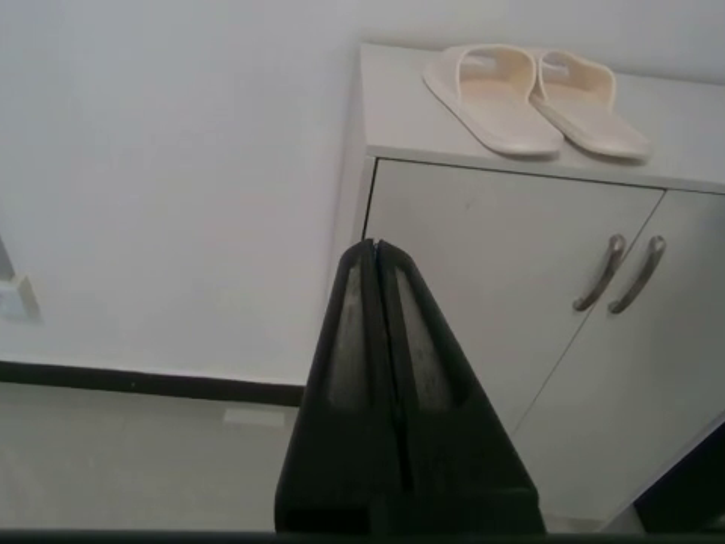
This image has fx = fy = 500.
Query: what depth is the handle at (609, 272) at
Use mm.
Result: 458
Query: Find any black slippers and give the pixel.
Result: can't see any black slippers
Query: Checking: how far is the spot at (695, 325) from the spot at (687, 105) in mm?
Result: 257
